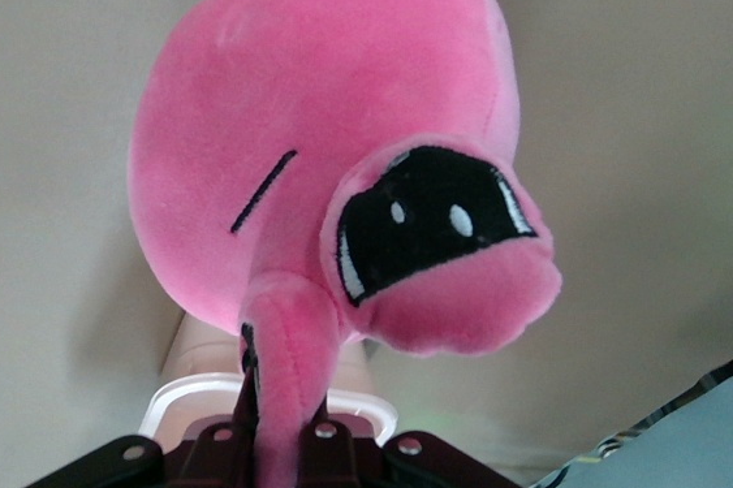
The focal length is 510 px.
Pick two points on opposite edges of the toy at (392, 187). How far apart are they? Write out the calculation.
Physical size ≈ 14.3 cm
Edge pixels: (161, 285), (518, 135)
Apparent size = √((518 − 161)² + (285 − 135)²) = 387 px
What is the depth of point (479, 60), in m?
0.17
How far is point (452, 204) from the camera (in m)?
0.13
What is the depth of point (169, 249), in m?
0.19
